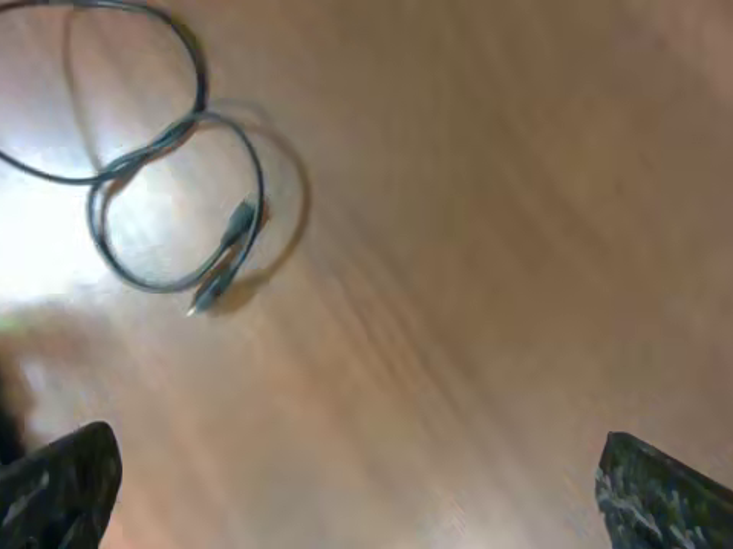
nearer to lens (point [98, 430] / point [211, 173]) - Point [98, 430].
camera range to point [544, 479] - 0.31 metres.
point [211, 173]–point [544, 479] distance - 0.33 metres.
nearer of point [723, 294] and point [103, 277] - Point [723, 294].
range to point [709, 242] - 0.30 metres.
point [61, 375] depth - 0.43 metres.
